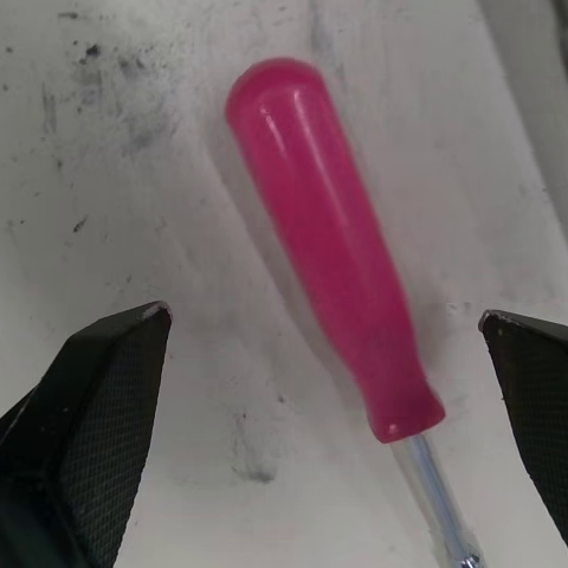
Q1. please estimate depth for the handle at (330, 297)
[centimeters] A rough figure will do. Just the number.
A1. 9

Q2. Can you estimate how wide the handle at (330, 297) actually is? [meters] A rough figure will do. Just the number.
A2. 0.02

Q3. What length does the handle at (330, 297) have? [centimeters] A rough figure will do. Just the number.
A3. 8

